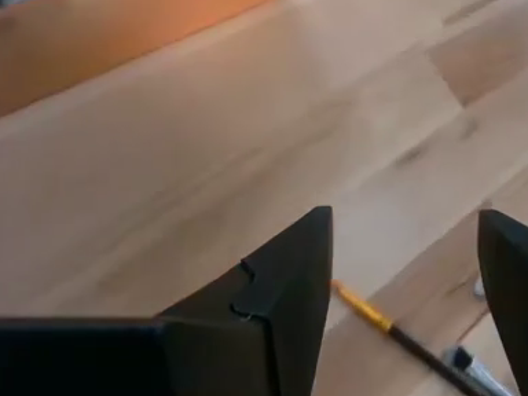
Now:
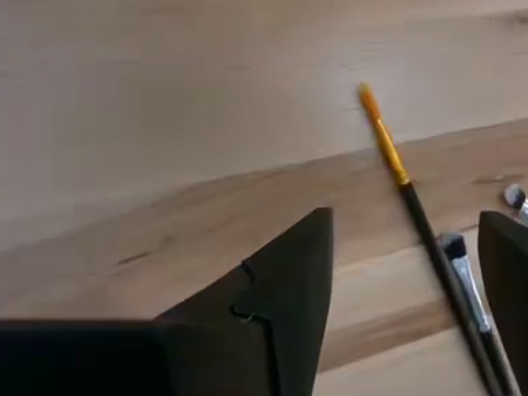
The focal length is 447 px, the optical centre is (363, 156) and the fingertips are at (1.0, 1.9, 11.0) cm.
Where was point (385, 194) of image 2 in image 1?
[379, 344]
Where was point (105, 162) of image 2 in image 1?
out of view
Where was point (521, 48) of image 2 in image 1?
[425, 173]
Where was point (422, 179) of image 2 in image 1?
[403, 315]
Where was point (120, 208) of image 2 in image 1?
out of view
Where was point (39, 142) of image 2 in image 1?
out of view
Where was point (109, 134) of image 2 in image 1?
out of view
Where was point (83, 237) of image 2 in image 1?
out of view
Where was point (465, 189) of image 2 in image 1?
[442, 302]
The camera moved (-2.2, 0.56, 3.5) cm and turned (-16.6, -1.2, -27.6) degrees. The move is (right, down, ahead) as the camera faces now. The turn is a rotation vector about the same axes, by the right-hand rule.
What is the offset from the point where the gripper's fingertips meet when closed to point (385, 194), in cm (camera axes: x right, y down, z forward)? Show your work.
Same point in image 1: (379, 344)
Lens distortion: small
With the camera's turn undone = (379, 344) rotated by (16.6, 1.2, 27.6) degrees = (333, 199)
Disparity in x = 333 - 385 = -52 px
Pixels from centre = 333 - 363 = -30 px
Depth = (focal length * move right - pixels from centre * move ahead) / disparity = (447 * (-2.2) - (-30) * 3.5) / (-52) = (-983.4 - (-105)) / (-52) = -878.4 / (-52) = 16.9 cm
Right of the camera = (x - centre x) * depth / focal length = (385 - 363) * 16.9 / 447 = 0.8 cm
Down from the camera = (y - centre y) * depth / focal length = (194 - 156) * 16.9 / 447 = 1.4 cm
Offset = (right, down, depth) - fingertips = (0.8, 1.4, 16.9) - (1.0, 1.9, 11.0) = (-0.2, -0.5, 5.9) cm
Between the fingers? no
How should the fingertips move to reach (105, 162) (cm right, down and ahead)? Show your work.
Same point in image 1: out of view, so can't triangulate
Depth by eye: about 13.4 cm
Right of the camera = (x - centre x) * depth / focal length = (105 - 363) * 13.4 / 447 = -7.7 cm
Down from the camera = (y - centre y) * depth / focal length = (162 - 156) * 13.4 / 447 = 0.2 cm
Offset = (right, down, depth) - fingertips = (-7.7, 0.2, 13.4) - (1.0, 1.9, 11.0) = (-8.7, -1.7, 2.4) cm
Between the fingers? no
